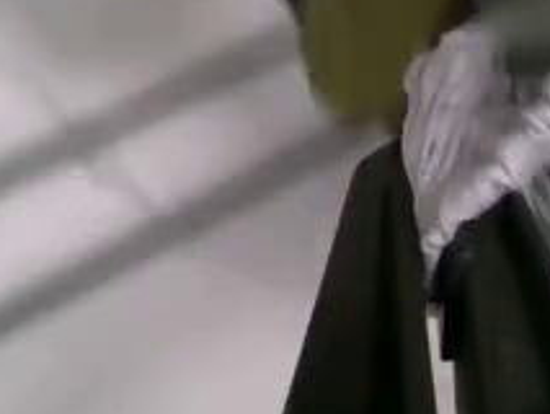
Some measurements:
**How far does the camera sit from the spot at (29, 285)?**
87.5 centimeters.

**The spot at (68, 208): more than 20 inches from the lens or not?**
Yes.

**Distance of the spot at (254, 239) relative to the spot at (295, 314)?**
9.6 centimeters.

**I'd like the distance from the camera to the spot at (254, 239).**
91.4 centimeters.

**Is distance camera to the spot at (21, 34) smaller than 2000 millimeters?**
Yes.

